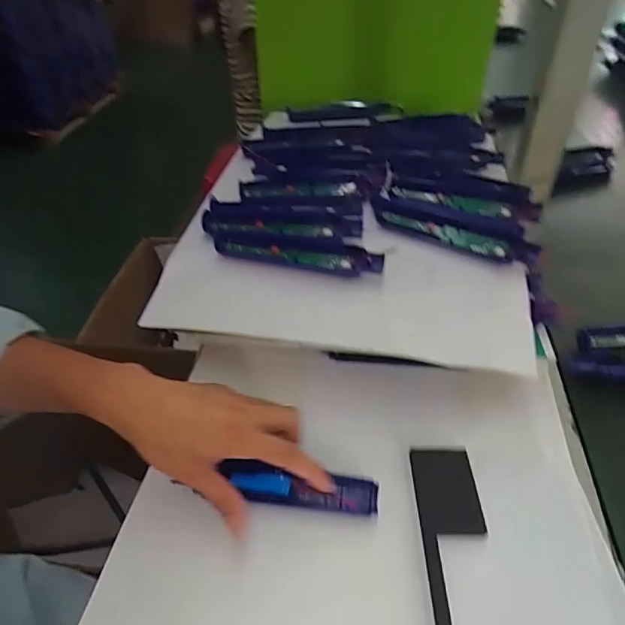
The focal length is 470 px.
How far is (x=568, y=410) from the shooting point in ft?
1.511

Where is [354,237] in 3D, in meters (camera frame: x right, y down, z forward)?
(0.044, -0.078, 0.496)

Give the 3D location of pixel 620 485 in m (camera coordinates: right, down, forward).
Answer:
(0.359, 0.202, 0.554)

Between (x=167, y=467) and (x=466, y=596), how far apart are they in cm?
24.3

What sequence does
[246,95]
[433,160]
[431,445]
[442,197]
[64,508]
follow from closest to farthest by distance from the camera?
[431,445] → [442,197] → [433,160] → [64,508] → [246,95]

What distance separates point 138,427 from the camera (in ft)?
1.099

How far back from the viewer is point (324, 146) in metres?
0.669

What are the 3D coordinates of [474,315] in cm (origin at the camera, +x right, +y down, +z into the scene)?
(16.2, 0.3, 47.3)

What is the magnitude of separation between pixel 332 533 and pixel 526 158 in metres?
0.453

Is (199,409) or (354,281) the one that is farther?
(354,281)

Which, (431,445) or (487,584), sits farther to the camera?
(431,445)

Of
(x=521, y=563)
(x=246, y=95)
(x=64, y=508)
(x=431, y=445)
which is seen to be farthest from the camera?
(x=246, y=95)

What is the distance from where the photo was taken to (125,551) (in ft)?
1.244

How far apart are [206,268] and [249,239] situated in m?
0.055

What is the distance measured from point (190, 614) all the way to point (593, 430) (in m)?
0.478

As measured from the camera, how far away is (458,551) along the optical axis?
36.8 centimetres

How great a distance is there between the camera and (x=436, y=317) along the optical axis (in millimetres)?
479

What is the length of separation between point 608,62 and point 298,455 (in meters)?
1.461

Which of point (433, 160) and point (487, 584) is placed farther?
point (433, 160)

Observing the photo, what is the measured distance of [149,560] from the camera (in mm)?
380

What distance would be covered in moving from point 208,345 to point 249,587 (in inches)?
9.28

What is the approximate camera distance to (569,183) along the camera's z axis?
79.0 cm

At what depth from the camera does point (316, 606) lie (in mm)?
366
